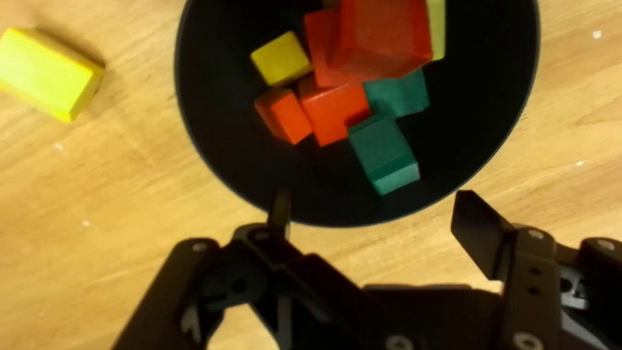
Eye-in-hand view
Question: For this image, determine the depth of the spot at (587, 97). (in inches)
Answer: roughly 10.0 in

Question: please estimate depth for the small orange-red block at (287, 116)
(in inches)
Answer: roughly 8.0 in

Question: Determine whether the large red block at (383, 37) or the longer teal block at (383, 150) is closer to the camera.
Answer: the large red block

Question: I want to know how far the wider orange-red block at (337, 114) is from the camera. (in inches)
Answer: roughly 8.3 in

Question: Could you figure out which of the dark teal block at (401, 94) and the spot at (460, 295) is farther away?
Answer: the dark teal block at (401, 94)

